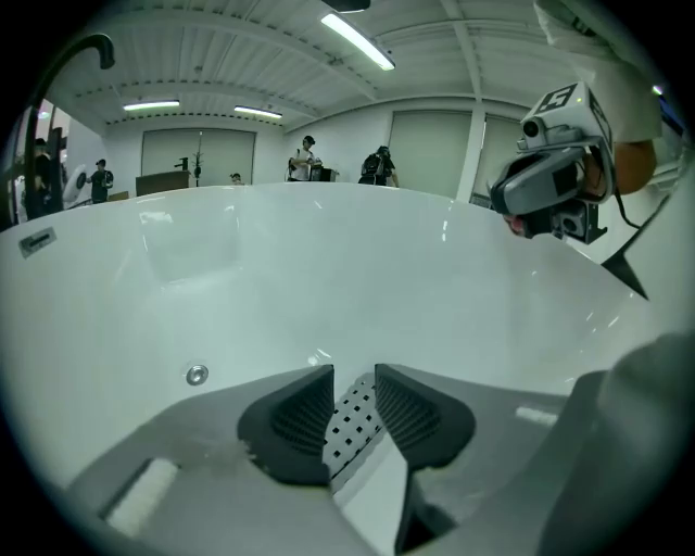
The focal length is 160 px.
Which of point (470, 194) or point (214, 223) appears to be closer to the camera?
point (214, 223)

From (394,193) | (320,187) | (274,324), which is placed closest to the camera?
(394,193)

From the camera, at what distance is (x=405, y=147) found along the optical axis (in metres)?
2.442

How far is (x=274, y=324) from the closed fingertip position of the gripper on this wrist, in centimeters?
50.1

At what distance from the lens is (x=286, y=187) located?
0.544 metres

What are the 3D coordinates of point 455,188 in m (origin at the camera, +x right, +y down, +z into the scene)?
(1.719, -1.523, 2.208)

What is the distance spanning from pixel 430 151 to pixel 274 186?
298.4 centimetres

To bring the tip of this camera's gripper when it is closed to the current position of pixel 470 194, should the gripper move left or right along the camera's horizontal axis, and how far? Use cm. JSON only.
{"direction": "right", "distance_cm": 182.0}

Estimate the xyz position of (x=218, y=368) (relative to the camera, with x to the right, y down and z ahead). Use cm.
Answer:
(-35.2, 23.5, 33.8)

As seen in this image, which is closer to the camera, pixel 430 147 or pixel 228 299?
pixel 228 299

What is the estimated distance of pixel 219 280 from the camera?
663 mm

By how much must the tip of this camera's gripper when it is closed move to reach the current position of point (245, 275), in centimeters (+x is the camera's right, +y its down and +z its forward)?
(-53.2, -8.3, 63.1)

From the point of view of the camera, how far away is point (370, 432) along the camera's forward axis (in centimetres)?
21.8

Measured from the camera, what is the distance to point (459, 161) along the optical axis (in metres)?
2.005

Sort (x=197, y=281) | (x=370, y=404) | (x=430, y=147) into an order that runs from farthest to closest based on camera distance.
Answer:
(x=430, y=147) > (x=197, y=281) > (x=370, y=404)

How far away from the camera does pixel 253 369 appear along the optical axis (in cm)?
36.8

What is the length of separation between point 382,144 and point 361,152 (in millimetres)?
503

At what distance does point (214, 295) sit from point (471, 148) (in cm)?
332.0

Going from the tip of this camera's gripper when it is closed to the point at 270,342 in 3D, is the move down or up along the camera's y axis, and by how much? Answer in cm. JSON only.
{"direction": "down", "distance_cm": 13.5}

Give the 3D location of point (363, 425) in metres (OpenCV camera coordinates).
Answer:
(0.022, 0.246, 0.226)

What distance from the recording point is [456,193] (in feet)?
7.291

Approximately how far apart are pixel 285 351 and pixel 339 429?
28.9cm

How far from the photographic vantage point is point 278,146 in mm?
4067

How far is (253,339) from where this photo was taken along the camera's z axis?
0.450 m

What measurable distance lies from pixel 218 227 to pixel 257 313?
527 mm

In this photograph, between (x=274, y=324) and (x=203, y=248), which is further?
(x=203, y=248)

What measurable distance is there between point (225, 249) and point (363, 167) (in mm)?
2387
